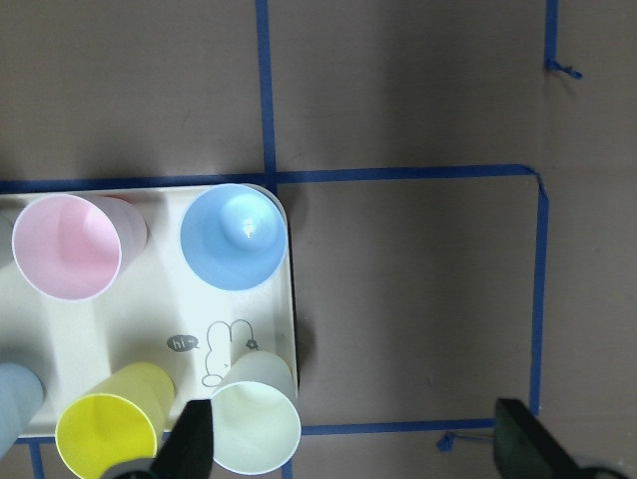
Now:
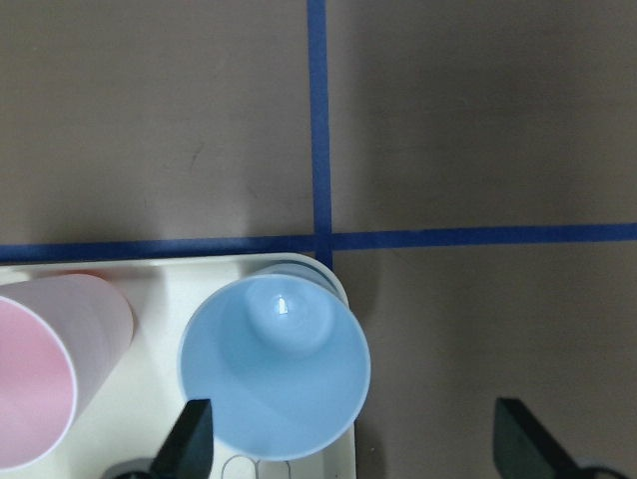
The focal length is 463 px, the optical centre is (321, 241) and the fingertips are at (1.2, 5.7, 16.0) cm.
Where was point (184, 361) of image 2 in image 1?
[181, 241]
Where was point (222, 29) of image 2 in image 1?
[200, 33]
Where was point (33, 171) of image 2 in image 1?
[77, 129]
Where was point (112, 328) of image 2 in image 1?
[136, 230]
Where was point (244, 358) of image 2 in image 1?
[219, 249]
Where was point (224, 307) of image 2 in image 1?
[205, 212]
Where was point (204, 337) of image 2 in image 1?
[193, 230]
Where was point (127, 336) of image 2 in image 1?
[143, 239]
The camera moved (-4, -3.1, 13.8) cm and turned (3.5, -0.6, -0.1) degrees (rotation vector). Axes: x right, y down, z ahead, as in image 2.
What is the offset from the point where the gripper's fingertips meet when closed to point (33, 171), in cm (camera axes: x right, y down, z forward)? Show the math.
Same point in image 1: (77, 129)
Lens distortion: small
With the camera's turn undone = (77, 129) rotated by (-3.5, 0.6, 0.1) degrees = (86, 159)
Parallax in x = 86 − 33 = 53 px
Pixels from centre = 86 − 321 = -235 px
Depth = (focal length × move right − pixels from centre × move ahead) ÷ parallax = (463 × (-4) − (-235) × 13.8) ÷ 53 = (-1852 − (-3243)) ÷ 53 = 1391 ÷ 53 = 26.2 cm
Right of the camera = (x − centre x) × depth ÷ focal length = (33 − 321) × 26.2 ÷ 463 = -16.3 cm
Down from the camera = (y − centre y) × depth ÷ focal length = (171 − 241) × 26.2 ÷ 463 = -4.0 cm
From the fingertips = (right, down, depth) − fingertips = (-16.3, -4.0, 26.2) − (1.2, 5.7, 16.0) = (-17.5, -9.7, 10.2) cm
Between the fingers? no
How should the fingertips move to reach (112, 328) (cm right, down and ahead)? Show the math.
Same point in image 1: (136, 230)
Lens distortion: small
With the camera's turn undone = (136, 230) rotated by (-3.5, 0.6, 0.1) degrees = (142, 258)
Parallax in y = 258 − 328 = -70 px
Pixels from centre = 258 − 241 = 17 px
Depth = (focal length × move down − pixels from centre × move ahead) ÷ parallax = (463 × (-3.1) − 17 × 13.8) ÷ (-70) = (-1435.3 − 234.6) ÷ (-70) = -1669.9 ÷ (-70) = 23.9 cm
Right of the camera = (x − centre x) × depth ÷ focal length = (112 − 321) × 23.9 ÷ 463 = -10.8 cm
Down from the camera = (y − centre y) × depth ÷ focal length = (328 − 241) × 23.9 ÷ 463 = 4.5 cm
From the fingertips = (right, down, depth) − fingertips = (-10.8, 4.5, 23.9) − (1.2, 5.7, 16.0) = (-12.0, -1.2, 7.9) cm
Between the fingers? no
